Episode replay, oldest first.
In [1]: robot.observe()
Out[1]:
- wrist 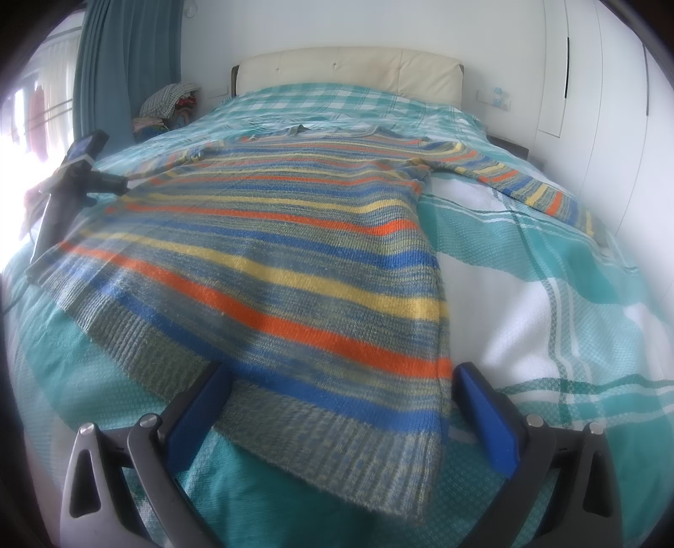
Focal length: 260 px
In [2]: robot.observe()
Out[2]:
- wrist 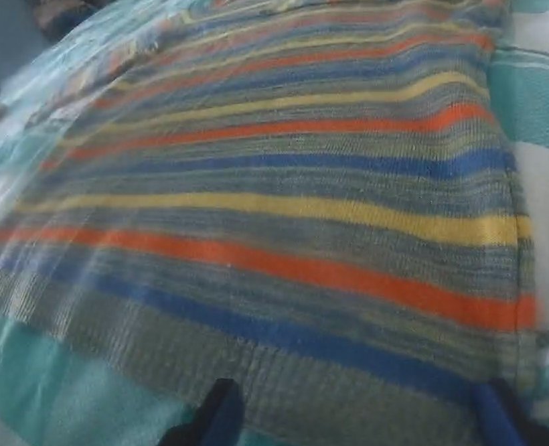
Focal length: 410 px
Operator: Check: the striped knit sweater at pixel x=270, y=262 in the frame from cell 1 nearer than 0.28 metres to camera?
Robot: Yep
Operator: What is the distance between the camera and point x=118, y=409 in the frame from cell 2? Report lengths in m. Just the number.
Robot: 0.129
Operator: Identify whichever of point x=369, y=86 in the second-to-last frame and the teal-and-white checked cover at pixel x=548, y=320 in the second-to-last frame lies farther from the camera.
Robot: point x=369, y=86 in the second-to-last frame
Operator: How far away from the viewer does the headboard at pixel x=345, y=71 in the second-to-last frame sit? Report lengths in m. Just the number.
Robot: 1.216
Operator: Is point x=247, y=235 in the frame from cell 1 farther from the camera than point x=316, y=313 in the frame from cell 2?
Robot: Yep
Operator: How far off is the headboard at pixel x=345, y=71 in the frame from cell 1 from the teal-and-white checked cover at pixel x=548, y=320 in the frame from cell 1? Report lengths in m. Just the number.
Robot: 1.771
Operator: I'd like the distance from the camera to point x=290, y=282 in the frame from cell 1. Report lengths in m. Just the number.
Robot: 0.137
